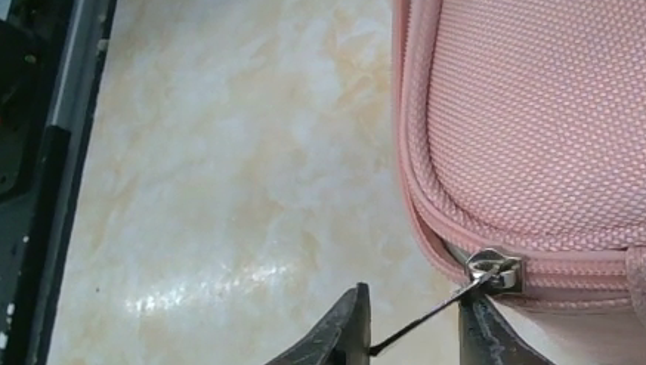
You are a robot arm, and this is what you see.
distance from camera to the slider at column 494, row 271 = 0.129m
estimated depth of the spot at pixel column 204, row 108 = 0.376m
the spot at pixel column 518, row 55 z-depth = 0.141m
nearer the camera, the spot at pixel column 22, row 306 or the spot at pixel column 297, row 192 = The spot at pixel column 297, row 192
